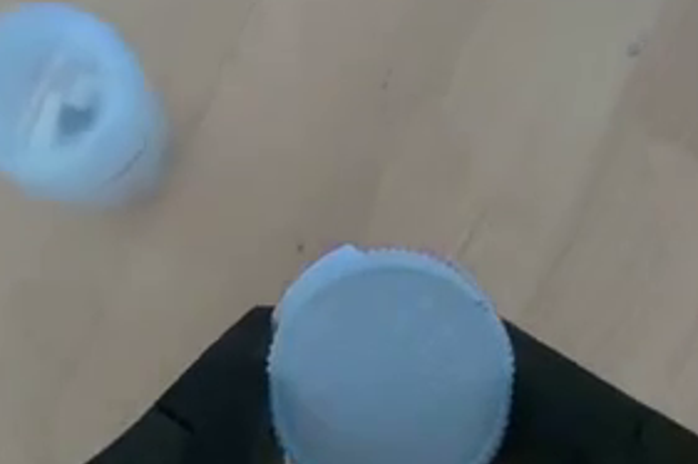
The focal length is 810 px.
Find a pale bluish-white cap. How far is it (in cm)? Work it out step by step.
Location: (388, 346)
Edge pixels: (268, 372), (509, 385)
Span in the image = √((509 - 268)² + (385 - 372)²) = 241 px
True span ≈ 2.5 cm
Distance = focal length · true span / span in the image = 810 · 2.5 / 241 = 8.4 cm
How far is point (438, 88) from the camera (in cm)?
20.7
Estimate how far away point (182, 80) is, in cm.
20.0
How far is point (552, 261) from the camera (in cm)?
20.8
